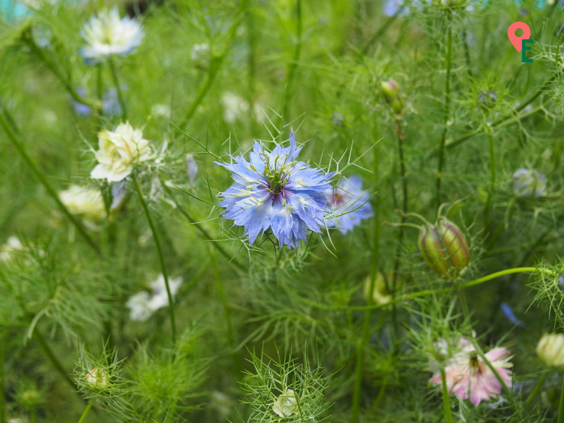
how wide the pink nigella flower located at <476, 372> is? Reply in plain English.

From the image, the width of the pink nigella flower located at <476, 372> is estimated at 3.3 centimetres.

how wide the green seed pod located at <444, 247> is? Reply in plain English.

From the image, the width of the green seed pod located at <444, 247> is estimated at 1.8 centimetres.

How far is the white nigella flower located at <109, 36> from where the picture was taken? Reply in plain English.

The scene depth at the white nigella flower located at <109, 36> is 40.5 centimetres.

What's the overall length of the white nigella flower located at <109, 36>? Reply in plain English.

In real life, the white nigella flower located at <109, 36> is about 3.5 centimetres long.

